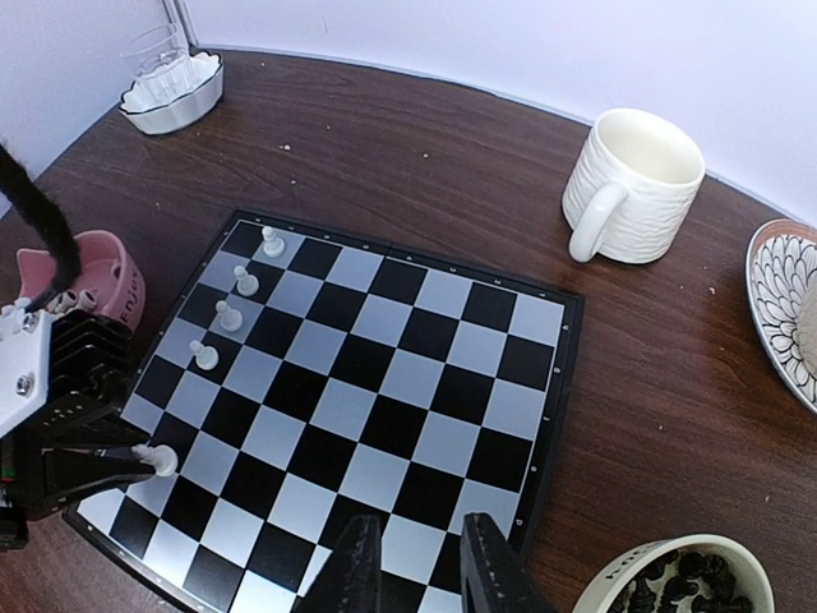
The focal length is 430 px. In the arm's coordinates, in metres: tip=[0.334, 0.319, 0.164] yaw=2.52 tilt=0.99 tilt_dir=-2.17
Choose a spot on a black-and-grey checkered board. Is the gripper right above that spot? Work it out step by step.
Black-and-grey checkered board: at (389, 382)
Where the gripper would land: (431, 546)
Gap right in the image ≈ -0.022 m
Gap up in the image ≈ 0.096 m
Image right, in the arm's axes = (cos(yaw), sin(yaw)) = (cos(2.52), sin(2.52)) = (-0.813, 0.582)
Image up, in the arm's axes = (-sin(yaw), cos(yaw)) = (-0.582, -0.813)
Move = gap right × image right + gap up × image up = -0.022 × (-0.813, 0.582) + 0.096 × (-0.582, -0.813) = (-0.038, -0.091) m
Target = tip + move = (0.334, 0.319) + (-0.038, -0.091) = (0.296, 0.228) m
Length of the move = √((-0.038)² + (-0.091)²) = 0.099 m
Lined up (within 0.02 m)? 0.099 ≥ 0.02, so no
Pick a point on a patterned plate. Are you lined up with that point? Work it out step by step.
Patterned plate: at (781, 256)
Where the gripper would land: (431, 546)
Gap right in the image ≈ 0.333 m
Gap up in the image ≈ 0.192 m
Image right, in the arm's axes = (cos(yaw), sin(yaw)) = (cos(2.52), sin(2.52)) = (-0.813, 0.582)
Image up, in the arm's axes = (-sin(yaw), cos(yaw)) = (-0.582, -0.813)
Move = gap right × image right + gap up × image up = 0.333 × (-0.813, 0.582) + 0.192 × (-0.582, -0.813) = (-0.382, 0.038) m
Target = tip + move = (0.334, 0.319) + (-0.382, 0.038) = (-0.048, 0.357) m
Length of the move = √((-0.382)² + 0.038²) = 0.384 m
Lined up (within 0.02 m)? 0.384 ≥ 0.02, so no
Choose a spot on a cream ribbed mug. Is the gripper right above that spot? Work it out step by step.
Cream ribbed mug: at (619, 203)
Where the gripper would land: (431, 546)
Gap right in the image ≈ 0.131 m
Gap up in the image ≈ 0.191 m
Image right, in the arm's axes = (cos(yaw), sin(yaw)) = (cos(2.52), sin(2.52)) = (-0.813, 0.582)
Image up, in the arm's axes = (-sin(yaw), cos(yaw)) = (-0.582, -0.813)
Move = gap right × image right + gap up × image up = 0.131 × (-0.813, 0.582) + 0.191 × (-0.582, -0.813) = (-0.218, -0.079) m
Target = tip + move = (0.334, 0.319) + (-0.218, -0.079) = (0.116, 0.240) m
Length of the move = √((-0.218)² + (-0.079)²) = 0.232 m
Lined up (within 0.02 m)? 0.232 ≥ 0.02, so no
